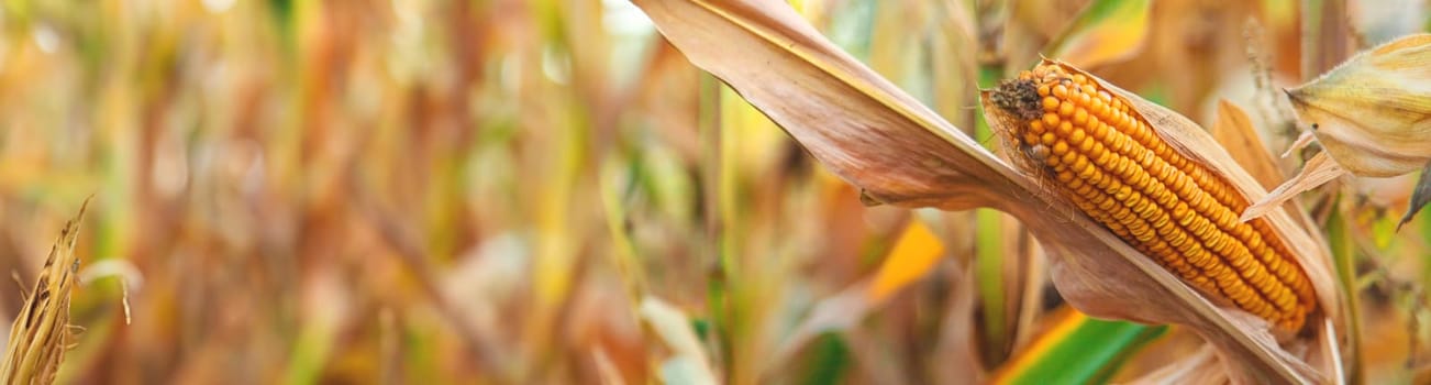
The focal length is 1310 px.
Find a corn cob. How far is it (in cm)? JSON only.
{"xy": [1152, 191], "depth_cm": 54.2}
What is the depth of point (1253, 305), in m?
0.615
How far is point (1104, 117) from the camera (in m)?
0.519
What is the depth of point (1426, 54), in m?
0.531
